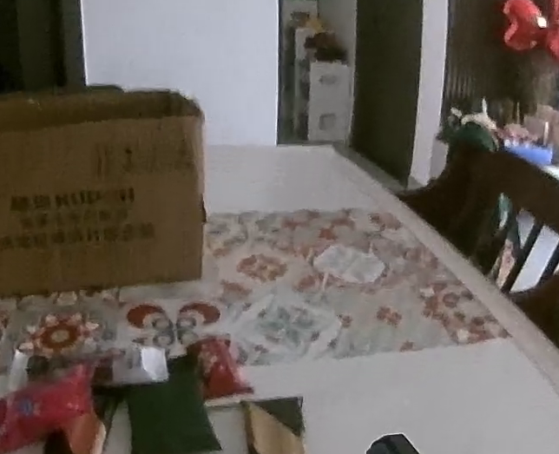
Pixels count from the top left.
Does the camera see the surface at (37,102) at a greater distance than the surface at (56,2)? (Y/N)
Answer:
N.
Does the camera see the surface at (401,4) at a greater distance than the surface at (555,357)? (Y/N)
Answer:
Y.
Does the camera see the surface at (393,379) at a greater distance than the surface at (280,209)? (Y/N)
Answer:
N.
How much distance separates the camera from the surface at (352,141) (millimetres)?
Answer:
3903 mm.
Distance, the surface at (37,102) to the surface at (555,357) (millimetres)?
Answer:
548 mm.
Could you tell me how far apart the surface at (401,4) and the surface at (352,141) really are (millimetres)?
Answer:
1145 mm.
